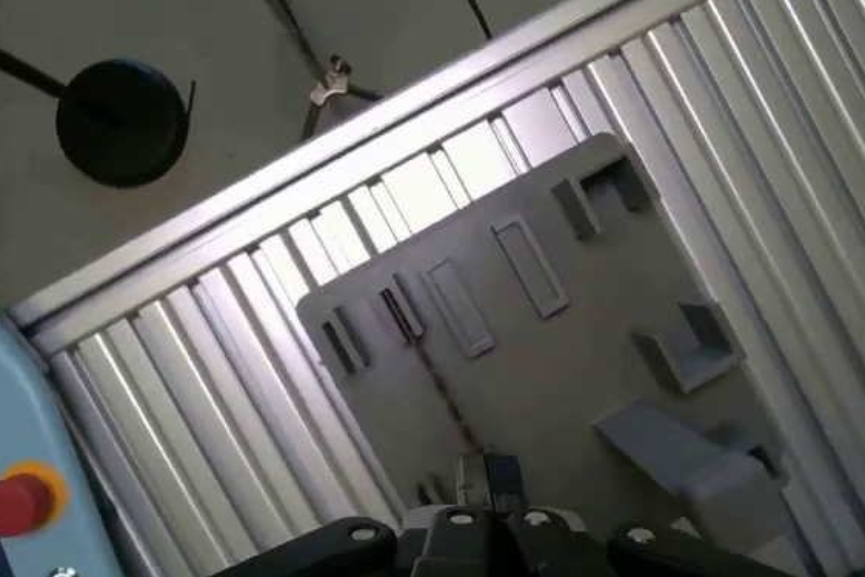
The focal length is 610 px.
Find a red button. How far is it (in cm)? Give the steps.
Location: (14, 505)
Edges: (15, 476), (15, 536)
Size in the image = 536 − 476 = 60 px
Actual size ≈ 2.9 cm
Distance from the camera = focal length × actual size ÷ size in the image = 610 × 2.9 ÷ 60 = 29.5 cm
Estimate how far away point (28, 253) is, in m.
1.170
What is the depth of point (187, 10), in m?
1.147
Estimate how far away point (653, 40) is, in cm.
35.0
